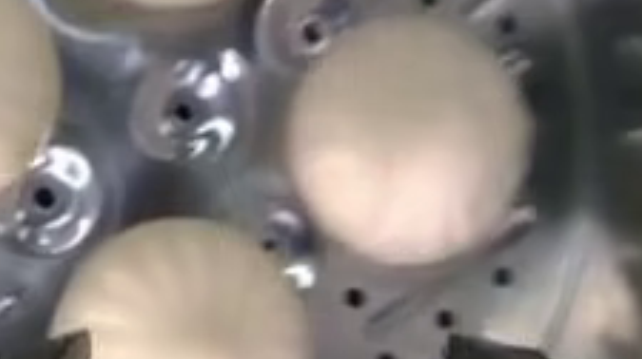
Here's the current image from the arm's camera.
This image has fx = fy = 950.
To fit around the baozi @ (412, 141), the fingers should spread 0.073 m.
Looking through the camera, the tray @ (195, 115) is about 0.305 m away.
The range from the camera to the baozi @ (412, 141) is 0.270 m.
